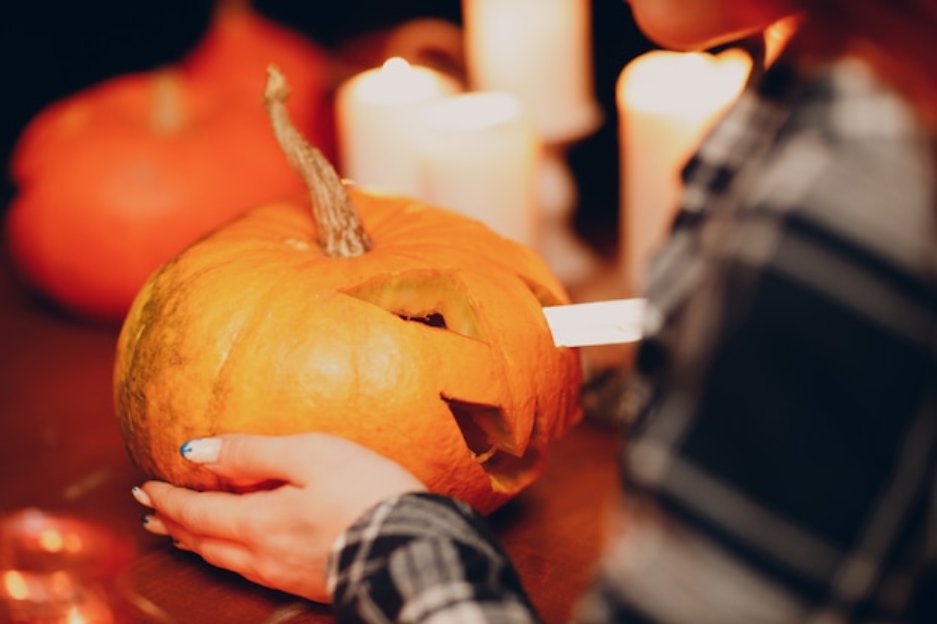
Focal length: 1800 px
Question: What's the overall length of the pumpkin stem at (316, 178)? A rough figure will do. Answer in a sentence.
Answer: That's around 116 mm.

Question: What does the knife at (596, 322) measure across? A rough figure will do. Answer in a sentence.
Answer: It's about 24 mm across.

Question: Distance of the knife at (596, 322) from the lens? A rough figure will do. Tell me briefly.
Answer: Depth: 992 mm.

